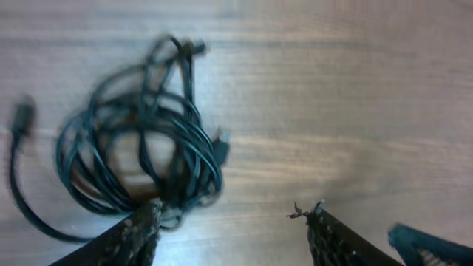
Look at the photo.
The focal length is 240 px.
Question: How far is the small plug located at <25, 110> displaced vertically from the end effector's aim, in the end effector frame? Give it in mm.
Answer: 7 mm up in the wrist view.

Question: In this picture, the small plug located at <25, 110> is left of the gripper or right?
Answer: Pretty sure it's left.

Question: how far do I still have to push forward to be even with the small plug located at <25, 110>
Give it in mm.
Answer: 102 mm more.

